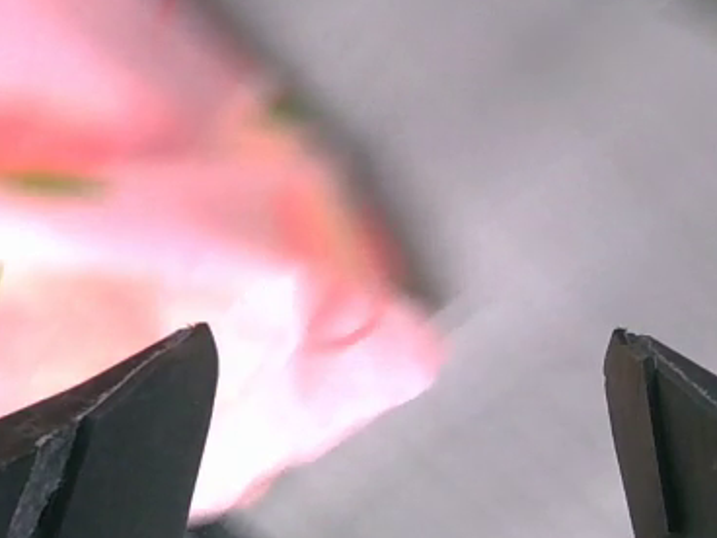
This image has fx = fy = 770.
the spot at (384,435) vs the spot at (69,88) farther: The spot at (384,435).
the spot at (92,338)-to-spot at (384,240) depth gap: 107 mm.
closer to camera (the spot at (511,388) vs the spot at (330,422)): The spot at (330,422).
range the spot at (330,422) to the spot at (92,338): 85 mm.
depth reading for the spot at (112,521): 106 mm.
